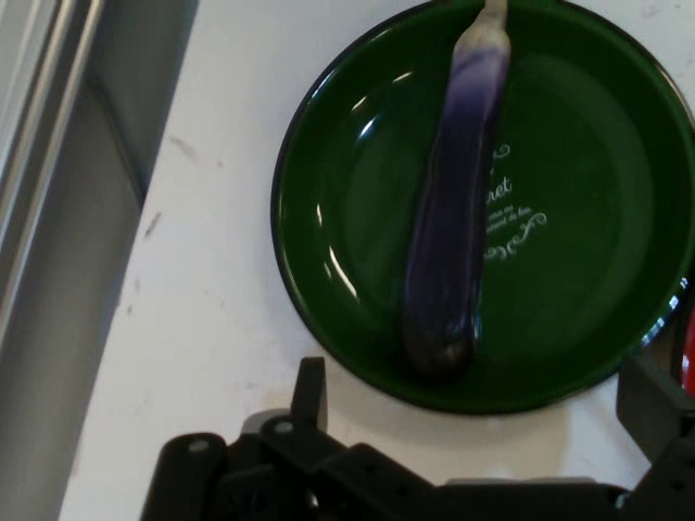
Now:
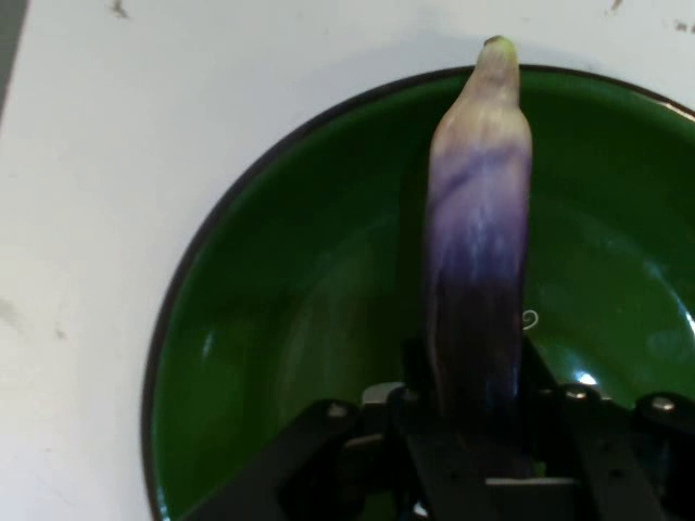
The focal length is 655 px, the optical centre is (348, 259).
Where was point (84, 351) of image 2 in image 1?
[234, 177]
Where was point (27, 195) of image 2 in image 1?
[203, 87]
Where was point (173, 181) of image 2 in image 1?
[288, 77]
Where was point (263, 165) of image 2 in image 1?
[342, 56]
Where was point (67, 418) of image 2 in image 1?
[224, 216]
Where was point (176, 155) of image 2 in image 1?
[291, 61]
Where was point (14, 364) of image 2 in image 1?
[194, 185]
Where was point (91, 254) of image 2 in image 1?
[240, 121]
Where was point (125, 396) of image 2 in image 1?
[258, 203]
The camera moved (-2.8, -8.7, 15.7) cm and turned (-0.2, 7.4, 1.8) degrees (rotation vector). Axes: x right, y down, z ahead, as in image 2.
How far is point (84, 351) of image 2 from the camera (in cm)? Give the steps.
Same point in image 1: (234, 177)
Lens distortion: small
With the camera's turn undone = (234, 177) rotated by (0.2, -7.4, -1.8) degrees = (142, 177)
Shift in y = 177 - 351 = -174 px
Pixels from centre = 177 - 259 = -82 px
Depth = (focal length * move down - pixels from centre * move ahead) / shift = (655 * (-8.7) - (-82) * 15.7) / (-174) = (-5698.5 - (-1287.4)) / (-174) = -4411.1 / (-174) = 25.4 cm
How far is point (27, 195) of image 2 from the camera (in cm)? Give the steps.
Same point in image 1: (203, 87)
Lens distortion: small
With the camera's turn undone = (203, 87) rotated by (0.2, -7.4, -1.8) degrees = (105, 84)
Shift in y = 84 - 195 = -111 px
Pixels from centre = 84 - 259 = -175 px
Depth = (focal length * move down - pixels from centre * move ahead) / shift = (655 * (-8.7) - (-175) * 15.7) / (-111) = (-5698.5 - (-2747.5)) / (-111) = -2951 / (-111) = 26.6 cm
